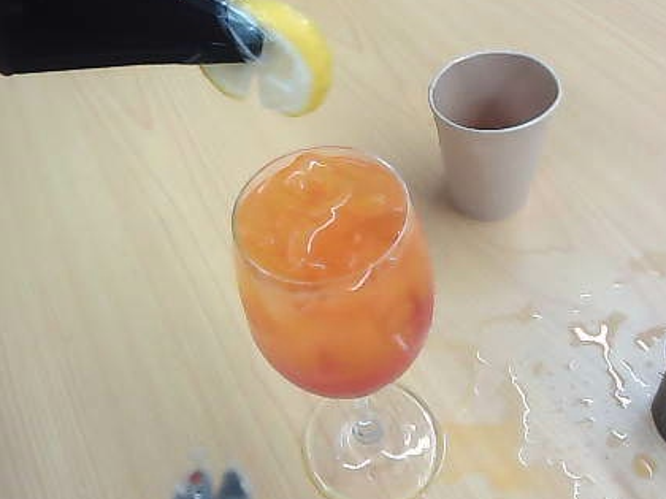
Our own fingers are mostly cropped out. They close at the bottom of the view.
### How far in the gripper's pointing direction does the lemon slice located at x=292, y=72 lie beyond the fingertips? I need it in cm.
15.4 cm

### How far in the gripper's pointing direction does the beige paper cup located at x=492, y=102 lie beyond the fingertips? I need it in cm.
38.1 cm

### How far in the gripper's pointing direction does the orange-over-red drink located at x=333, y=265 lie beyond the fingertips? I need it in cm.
13.4 cm

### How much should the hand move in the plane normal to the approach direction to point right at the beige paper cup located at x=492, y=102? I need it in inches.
5.4 in right, then 4.3 in down

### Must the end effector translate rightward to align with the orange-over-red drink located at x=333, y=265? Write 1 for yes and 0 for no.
1

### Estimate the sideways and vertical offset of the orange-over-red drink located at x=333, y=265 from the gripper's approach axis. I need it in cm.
2.3 cm right, then 6.3 cm down

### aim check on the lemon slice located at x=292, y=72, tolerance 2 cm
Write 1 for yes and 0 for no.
1

